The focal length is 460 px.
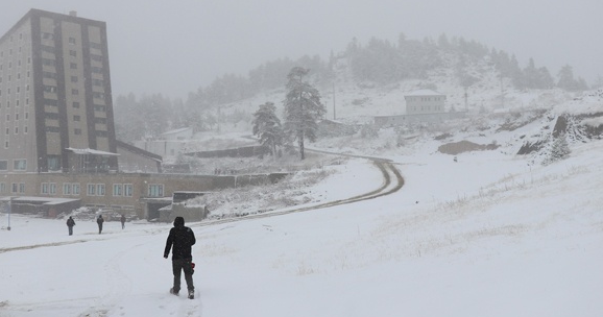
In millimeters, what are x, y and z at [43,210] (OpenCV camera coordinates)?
(-33503, 6701, 60139)

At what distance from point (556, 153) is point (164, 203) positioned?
3834 cm

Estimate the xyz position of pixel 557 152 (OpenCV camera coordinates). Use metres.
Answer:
(16.73, -0.37, 29.57)

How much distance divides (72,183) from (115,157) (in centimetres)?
1491

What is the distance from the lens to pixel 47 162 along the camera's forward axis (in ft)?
231

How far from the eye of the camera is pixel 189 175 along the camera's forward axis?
4980 centimetres

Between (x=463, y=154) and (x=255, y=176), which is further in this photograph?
(x=463, y=154)

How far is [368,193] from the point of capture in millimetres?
33948

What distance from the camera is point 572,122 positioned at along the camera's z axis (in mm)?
39416

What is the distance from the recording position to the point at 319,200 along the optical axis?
34.6 meters

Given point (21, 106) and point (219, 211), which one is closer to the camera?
point (219, 211)

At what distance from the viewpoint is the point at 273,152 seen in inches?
2738

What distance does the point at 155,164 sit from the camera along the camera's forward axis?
80167 mm

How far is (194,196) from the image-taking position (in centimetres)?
4688

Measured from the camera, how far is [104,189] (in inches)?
2258

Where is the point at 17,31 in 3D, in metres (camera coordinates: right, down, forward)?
(-46.38, -20.69, 75.56)

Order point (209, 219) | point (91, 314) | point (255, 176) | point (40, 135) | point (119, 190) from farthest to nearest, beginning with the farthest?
point (40, 135)
point (119, 190)
point (255, 176)
point (209, 219)
point (91, 314)

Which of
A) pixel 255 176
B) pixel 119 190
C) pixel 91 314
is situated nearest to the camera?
pixel 91 314

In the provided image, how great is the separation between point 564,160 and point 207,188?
33316 millimetres

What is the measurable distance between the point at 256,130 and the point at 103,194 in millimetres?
22504

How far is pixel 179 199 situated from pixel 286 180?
11735mm

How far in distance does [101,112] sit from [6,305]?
75.1 metres

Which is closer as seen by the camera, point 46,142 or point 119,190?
point 119,190
